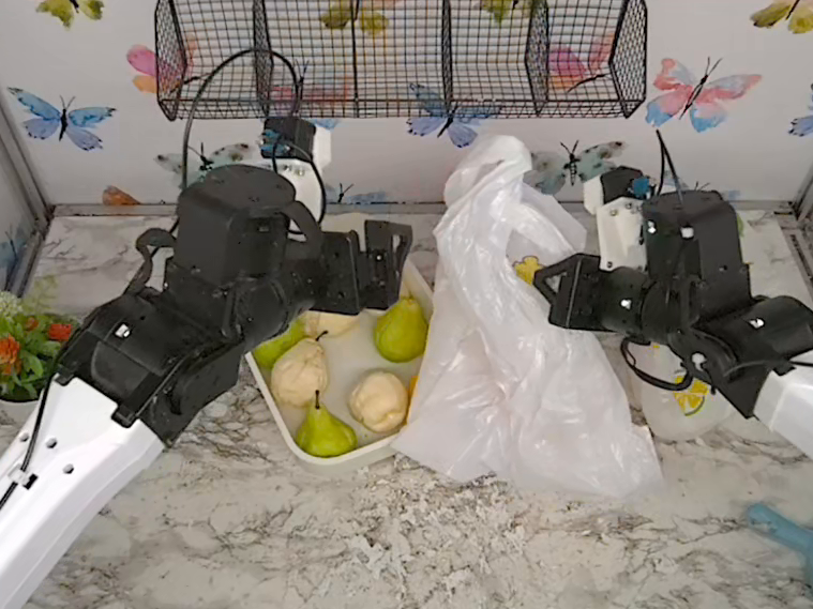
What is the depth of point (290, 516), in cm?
92.7
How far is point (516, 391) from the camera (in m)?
0.790
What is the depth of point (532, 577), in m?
0.880
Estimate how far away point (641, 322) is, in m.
0.665
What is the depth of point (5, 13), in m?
1.019
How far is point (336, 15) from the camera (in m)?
0.982
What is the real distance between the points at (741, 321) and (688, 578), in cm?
43.2
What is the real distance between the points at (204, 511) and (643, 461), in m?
0.491
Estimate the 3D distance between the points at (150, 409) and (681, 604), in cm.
66.8
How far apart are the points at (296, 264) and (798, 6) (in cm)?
80.9
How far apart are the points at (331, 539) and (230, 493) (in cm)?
13.4
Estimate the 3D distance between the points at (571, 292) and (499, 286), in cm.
9.2
